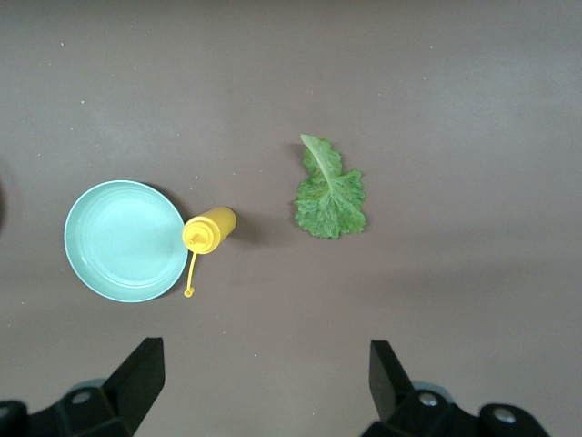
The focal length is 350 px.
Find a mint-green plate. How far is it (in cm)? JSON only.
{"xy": [125, 249], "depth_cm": 57.6}
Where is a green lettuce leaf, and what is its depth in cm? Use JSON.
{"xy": [330, 196], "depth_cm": 54.4}
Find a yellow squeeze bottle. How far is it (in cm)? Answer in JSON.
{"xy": [205, 231], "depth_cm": 42.1}
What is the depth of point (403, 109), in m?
0.54
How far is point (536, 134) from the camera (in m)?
0.55
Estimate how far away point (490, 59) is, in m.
0.53
